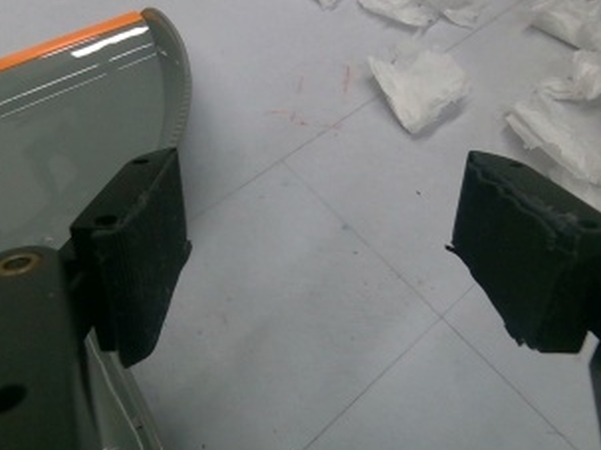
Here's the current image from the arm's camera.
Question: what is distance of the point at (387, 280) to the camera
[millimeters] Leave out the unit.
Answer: 166

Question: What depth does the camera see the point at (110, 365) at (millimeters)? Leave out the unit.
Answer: 144

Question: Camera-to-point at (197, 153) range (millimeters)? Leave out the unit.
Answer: 194

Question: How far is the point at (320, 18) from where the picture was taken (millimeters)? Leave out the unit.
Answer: 240

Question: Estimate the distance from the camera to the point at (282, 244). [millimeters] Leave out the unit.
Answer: 172

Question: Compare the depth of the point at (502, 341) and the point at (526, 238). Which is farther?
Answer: point at (502, 341)

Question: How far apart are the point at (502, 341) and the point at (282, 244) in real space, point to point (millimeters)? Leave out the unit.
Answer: 88

